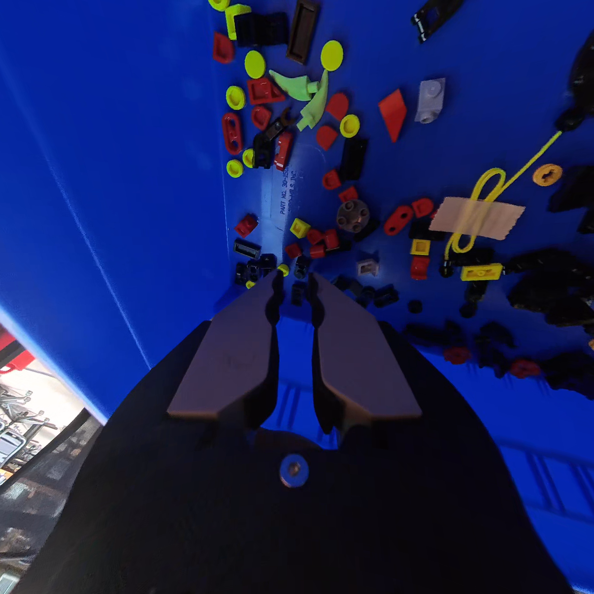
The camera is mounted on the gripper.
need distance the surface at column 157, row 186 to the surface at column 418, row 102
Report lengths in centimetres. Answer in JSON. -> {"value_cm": 10.1}
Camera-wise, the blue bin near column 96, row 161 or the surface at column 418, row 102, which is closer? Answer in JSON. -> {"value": "blue bin near column 96, row 161"}
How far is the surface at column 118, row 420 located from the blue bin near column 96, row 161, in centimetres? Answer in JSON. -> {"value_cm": 7.1}
